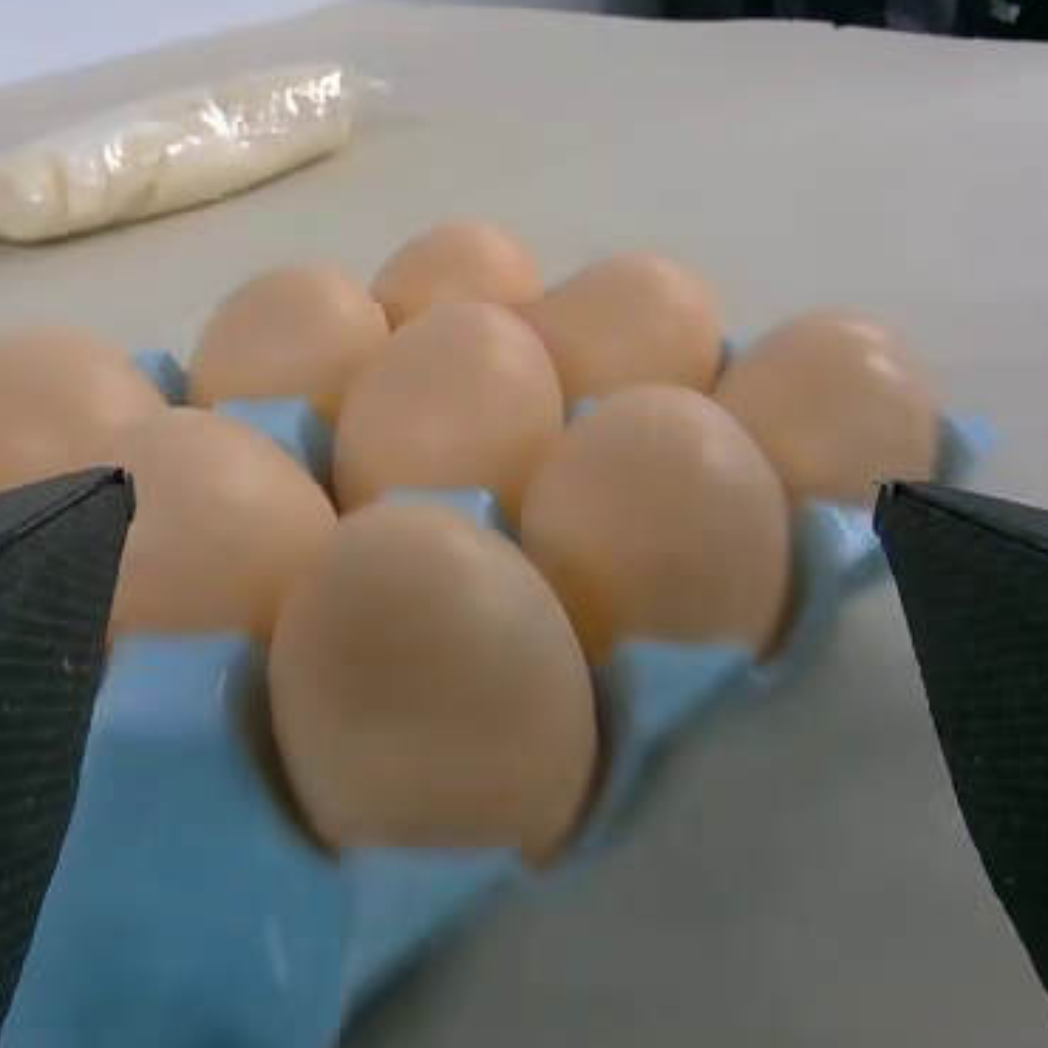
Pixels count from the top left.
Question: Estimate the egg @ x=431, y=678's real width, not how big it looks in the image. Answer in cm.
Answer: about 4.2 cm

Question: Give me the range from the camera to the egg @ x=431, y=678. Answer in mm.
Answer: about 134 mm

